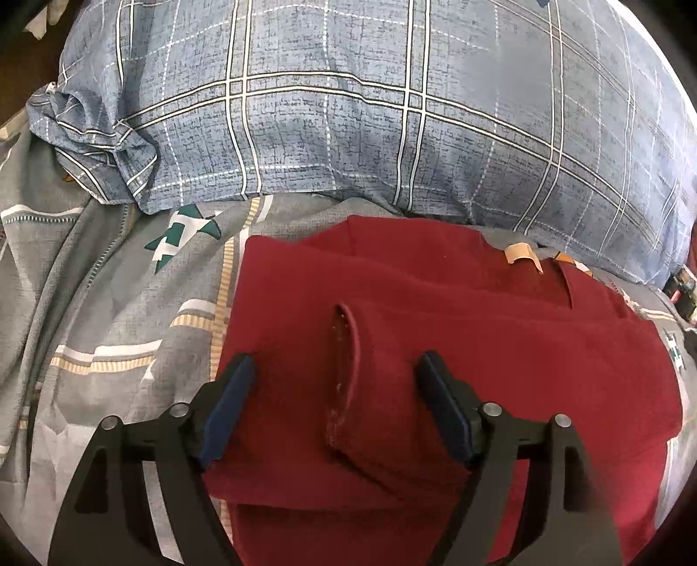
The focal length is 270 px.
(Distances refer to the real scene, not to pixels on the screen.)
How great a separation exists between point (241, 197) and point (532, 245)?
29.9cm

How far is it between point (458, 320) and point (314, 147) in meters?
0.17

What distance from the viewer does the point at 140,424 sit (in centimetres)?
6.2

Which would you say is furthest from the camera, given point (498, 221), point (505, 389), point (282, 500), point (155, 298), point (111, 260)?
point (498, 221)

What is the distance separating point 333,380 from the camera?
10.7 cm

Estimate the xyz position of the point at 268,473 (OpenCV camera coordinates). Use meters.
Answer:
(-0.026, 0.071, 0.081)

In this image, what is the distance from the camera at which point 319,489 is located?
0.08m

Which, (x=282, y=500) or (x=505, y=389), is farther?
(x=505, y=389)

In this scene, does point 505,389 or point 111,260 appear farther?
point 111,260

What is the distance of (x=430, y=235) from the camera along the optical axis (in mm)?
189

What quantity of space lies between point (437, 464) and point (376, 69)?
24.9 cm

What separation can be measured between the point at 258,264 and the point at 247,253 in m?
0.01

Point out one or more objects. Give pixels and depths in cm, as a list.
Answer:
- plaid pillow (349, 109): 17.6 cm
- folded maroon garment (436, 331): 12.4 cm
- grey bedsheet (109, 314): 14.2 cm

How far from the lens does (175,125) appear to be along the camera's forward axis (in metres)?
0.18

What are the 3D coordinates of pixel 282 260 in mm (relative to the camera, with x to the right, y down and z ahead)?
(-30, -13, 144)

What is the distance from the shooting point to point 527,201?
21.3cm

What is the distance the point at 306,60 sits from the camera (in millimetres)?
154

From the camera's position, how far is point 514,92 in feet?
0.50
